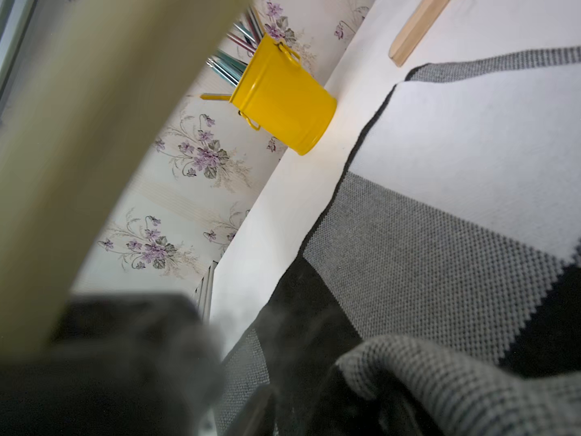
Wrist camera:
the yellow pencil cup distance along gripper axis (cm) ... 32.0
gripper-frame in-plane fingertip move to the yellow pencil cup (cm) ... left by 6.2, up by 8.7
